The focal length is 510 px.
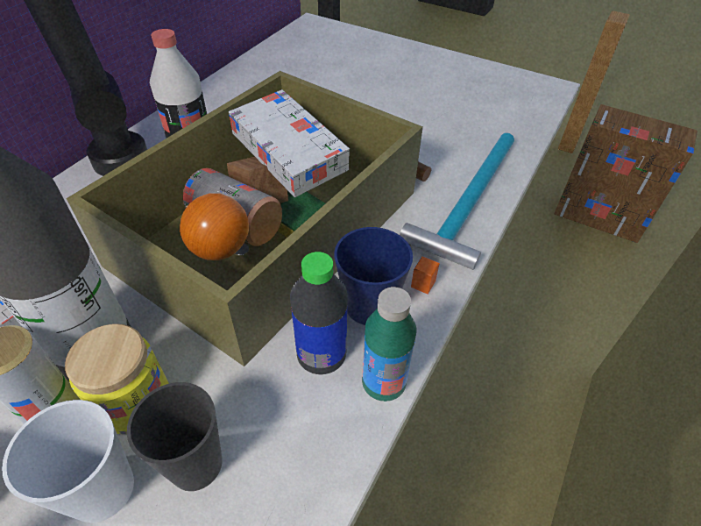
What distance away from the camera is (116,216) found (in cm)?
65.5

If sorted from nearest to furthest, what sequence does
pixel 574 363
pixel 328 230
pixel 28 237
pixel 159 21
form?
pixel 28 237
pixel 328 230
pixel 159 21
pixel 574 363

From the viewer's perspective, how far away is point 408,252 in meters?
0.585

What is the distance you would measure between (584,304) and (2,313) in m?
1.711

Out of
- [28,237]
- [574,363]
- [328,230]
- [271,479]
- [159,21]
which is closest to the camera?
[28,237]

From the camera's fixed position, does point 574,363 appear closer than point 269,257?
No

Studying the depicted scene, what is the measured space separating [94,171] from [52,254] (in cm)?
43.6

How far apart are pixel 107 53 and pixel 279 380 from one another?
62.7 centimetres

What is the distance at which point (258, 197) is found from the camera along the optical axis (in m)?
0.626

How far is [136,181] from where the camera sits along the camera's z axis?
0.656 meters

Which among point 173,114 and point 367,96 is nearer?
point 173,114

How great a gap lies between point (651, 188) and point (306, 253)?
1667 mm

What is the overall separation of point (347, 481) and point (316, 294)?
0.187 m

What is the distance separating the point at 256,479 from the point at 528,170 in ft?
2.062

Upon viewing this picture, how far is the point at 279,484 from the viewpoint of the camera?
500mm

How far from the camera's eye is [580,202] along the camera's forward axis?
1.978 metres

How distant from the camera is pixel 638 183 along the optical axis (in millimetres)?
1816

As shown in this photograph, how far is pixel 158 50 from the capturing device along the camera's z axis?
0.687 metres

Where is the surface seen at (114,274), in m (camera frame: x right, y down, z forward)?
(-0.311, 0.016, 0.673)

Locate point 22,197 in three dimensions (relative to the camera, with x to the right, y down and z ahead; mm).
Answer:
(-259, -51, 403)

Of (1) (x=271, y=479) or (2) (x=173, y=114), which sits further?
(2) (x=173, y=114)

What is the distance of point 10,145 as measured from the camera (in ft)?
2.474

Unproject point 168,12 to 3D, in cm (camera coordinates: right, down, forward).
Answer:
(-32.5, -44.7, 91.2)
